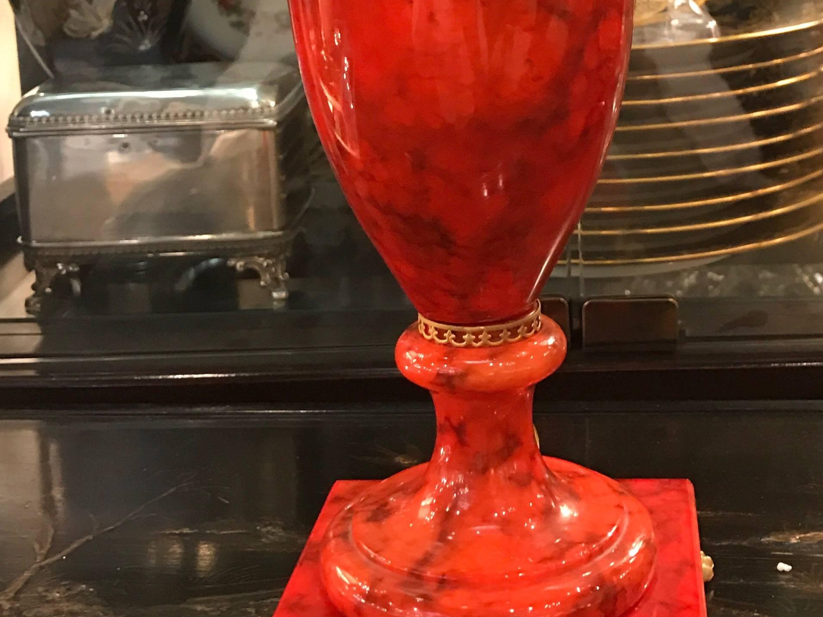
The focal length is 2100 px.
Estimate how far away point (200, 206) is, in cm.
95.0
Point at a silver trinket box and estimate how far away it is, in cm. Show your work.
Pixel: (164, 169)
Edges: (19, 187), (318, 150)
Span in pixels = √((318 - 19)² + (187 - 150)²) = 301 px
True span ≈ 13.6 cm
Depth = focal length × true span / span in pixels = 2100 × 13.6 / 301 = 94.9 cm
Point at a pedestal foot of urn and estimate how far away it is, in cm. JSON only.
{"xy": [487, 515], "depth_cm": 70.7}
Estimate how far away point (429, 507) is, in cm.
71.4
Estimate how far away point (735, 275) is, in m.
0.962
